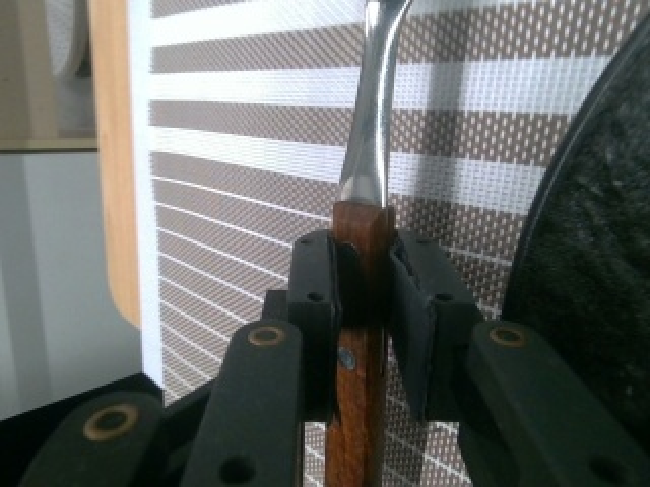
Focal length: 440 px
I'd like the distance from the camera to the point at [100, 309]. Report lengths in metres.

1.184 m

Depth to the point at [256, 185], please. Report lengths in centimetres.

16.1 cm

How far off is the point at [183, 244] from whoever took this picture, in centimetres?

20.0 cm

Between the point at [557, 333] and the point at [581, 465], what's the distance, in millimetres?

32 mm

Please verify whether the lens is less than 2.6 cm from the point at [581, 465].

Nope

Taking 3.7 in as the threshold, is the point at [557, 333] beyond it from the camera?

Nope

